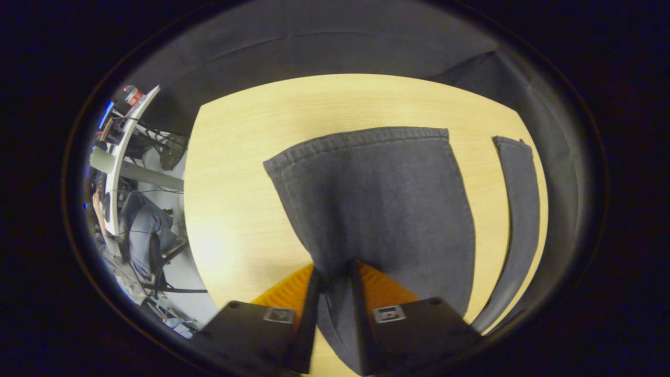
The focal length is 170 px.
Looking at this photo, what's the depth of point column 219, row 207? roughly 16.1 cm
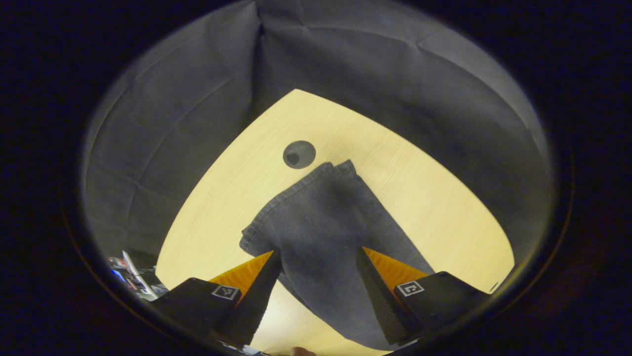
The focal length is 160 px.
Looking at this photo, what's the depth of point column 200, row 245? roughly 25.8 cm
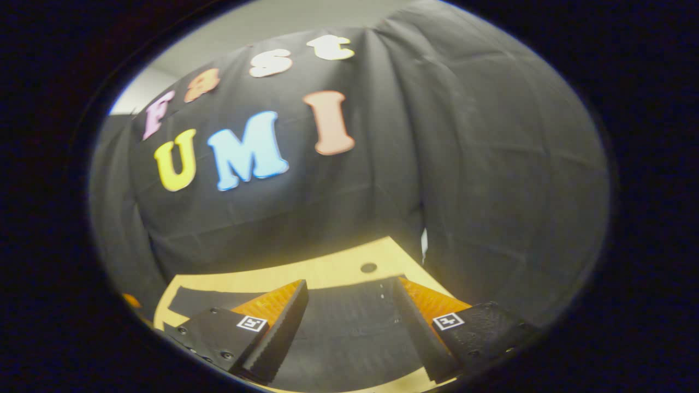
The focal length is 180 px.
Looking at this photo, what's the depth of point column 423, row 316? roughly 7.6 cm
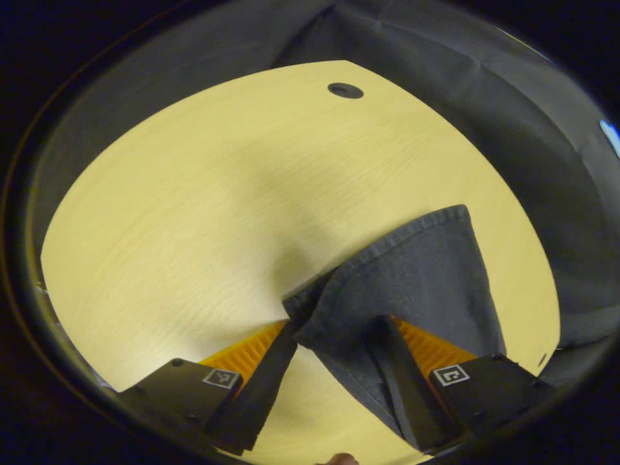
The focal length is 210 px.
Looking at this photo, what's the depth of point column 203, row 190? roughly 18.8 cm
